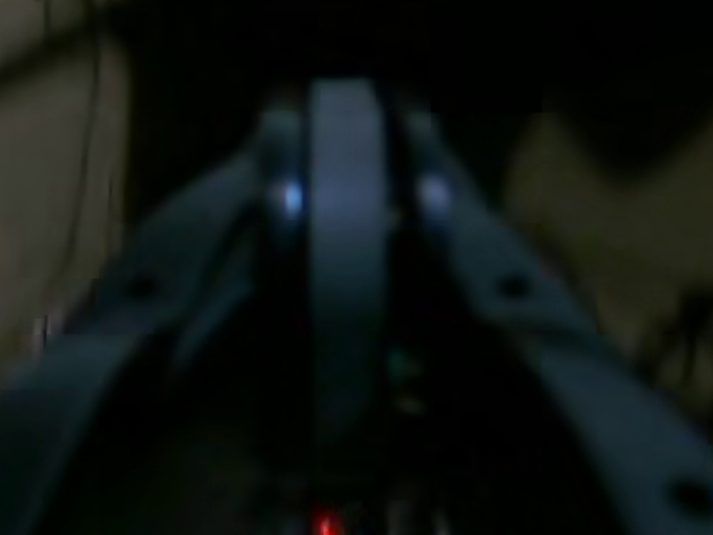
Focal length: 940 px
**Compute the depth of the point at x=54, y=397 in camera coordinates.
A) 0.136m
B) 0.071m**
B

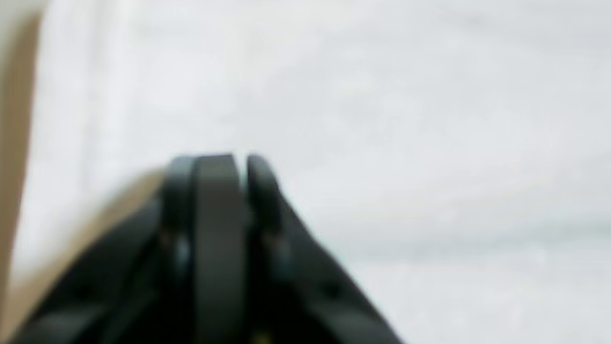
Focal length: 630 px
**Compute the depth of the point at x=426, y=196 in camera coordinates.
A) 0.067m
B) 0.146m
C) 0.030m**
B

